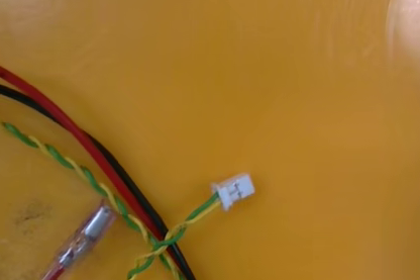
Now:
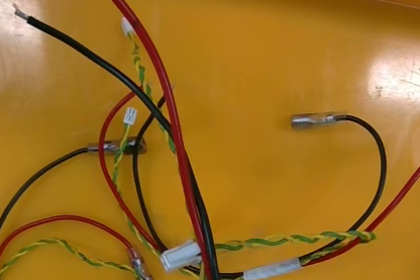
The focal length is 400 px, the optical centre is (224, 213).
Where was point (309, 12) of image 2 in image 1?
out of view
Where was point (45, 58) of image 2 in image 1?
out of view
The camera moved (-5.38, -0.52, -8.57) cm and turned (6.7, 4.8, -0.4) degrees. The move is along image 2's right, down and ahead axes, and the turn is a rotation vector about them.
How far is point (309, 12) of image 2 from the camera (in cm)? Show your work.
Match in image 1: out of view, so can't triangulate
Depth ≈ 15.4 cm
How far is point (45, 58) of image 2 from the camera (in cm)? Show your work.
Match in image 1: out of view, so can't triangulate
Depth ≈ 15.1 cm
